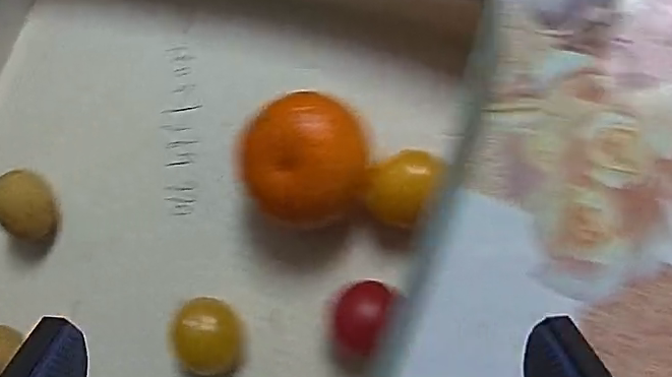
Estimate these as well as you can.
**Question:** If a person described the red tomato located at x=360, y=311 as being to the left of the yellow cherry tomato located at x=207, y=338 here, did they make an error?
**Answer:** yes

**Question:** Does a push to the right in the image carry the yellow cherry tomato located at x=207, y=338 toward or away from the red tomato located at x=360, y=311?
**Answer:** toward

